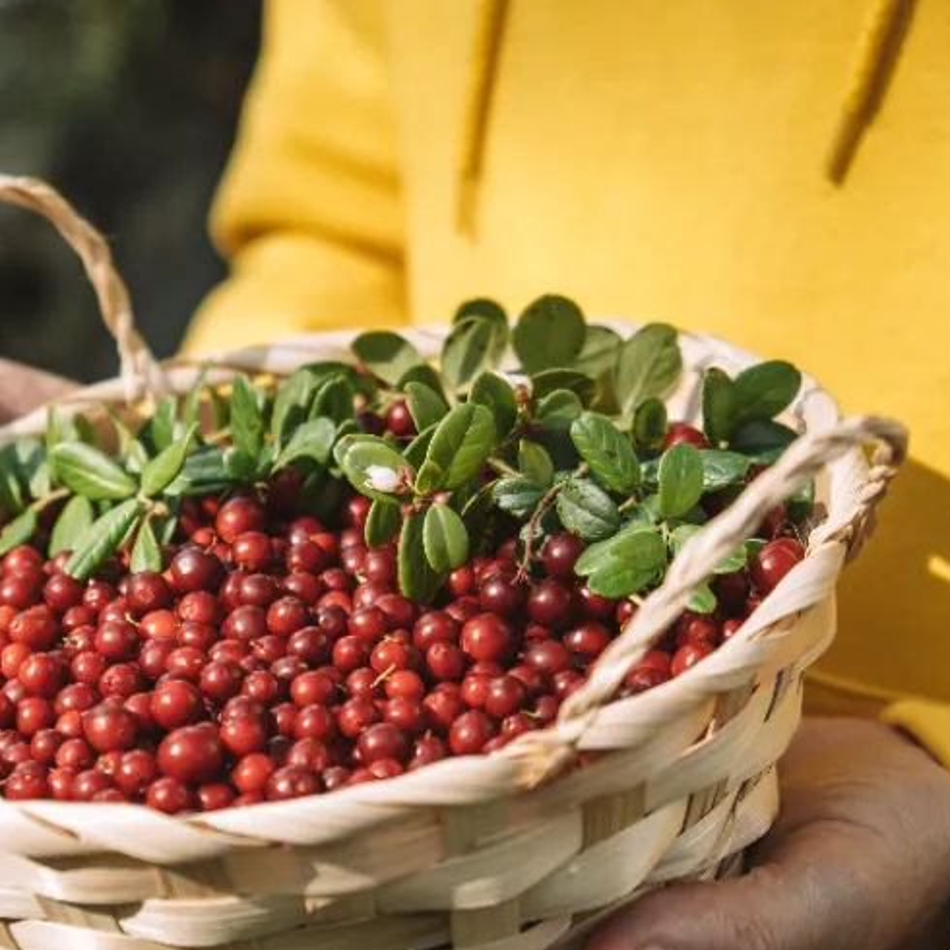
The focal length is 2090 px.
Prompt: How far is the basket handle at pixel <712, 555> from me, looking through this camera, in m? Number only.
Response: 0.377

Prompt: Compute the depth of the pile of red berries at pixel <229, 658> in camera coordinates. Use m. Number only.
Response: 0.434

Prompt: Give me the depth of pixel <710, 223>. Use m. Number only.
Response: 0.497

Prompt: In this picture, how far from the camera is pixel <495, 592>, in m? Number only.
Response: 0.439

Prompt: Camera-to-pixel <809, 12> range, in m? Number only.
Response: 0.468

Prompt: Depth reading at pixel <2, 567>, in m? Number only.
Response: 0.484

